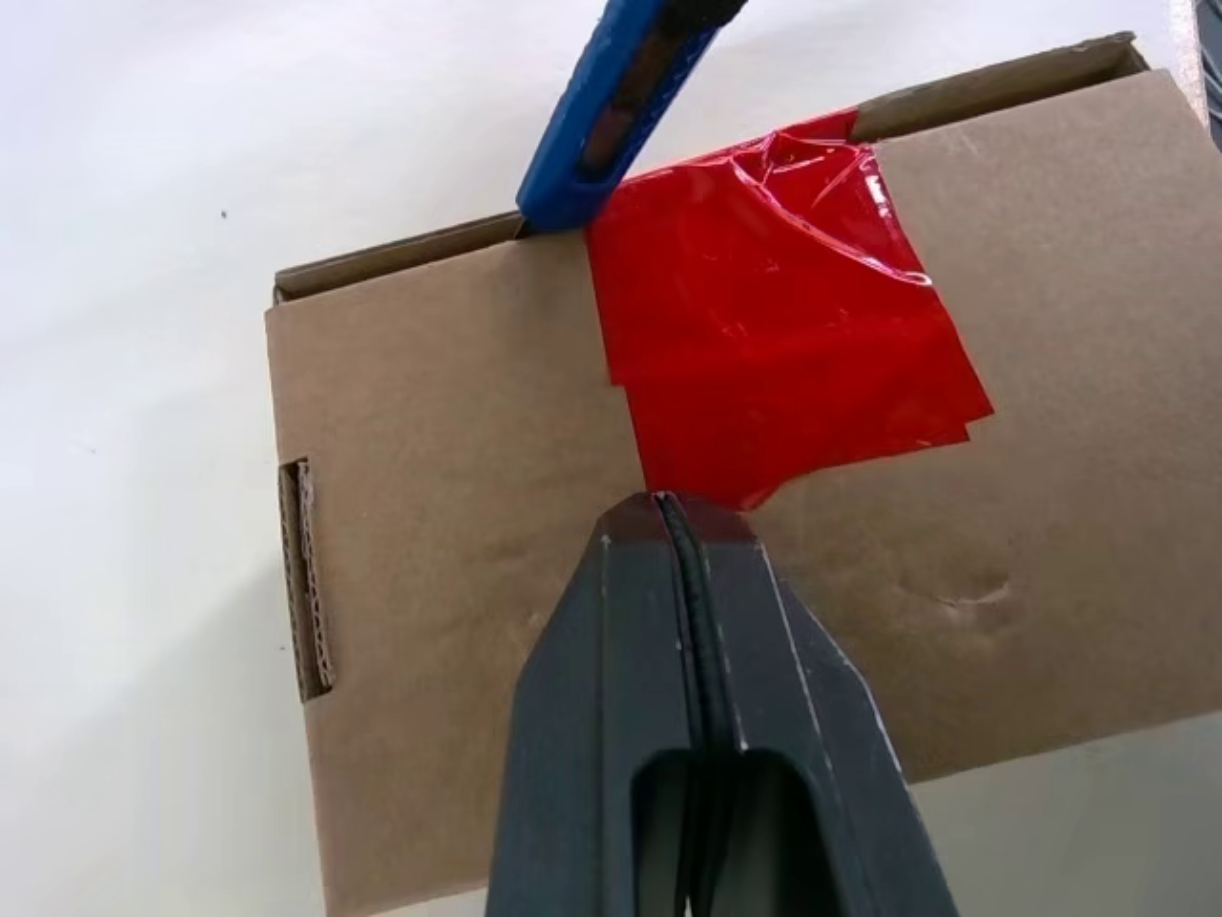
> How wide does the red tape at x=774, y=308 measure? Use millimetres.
49 millimetres
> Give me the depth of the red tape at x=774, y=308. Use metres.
0.110 metres
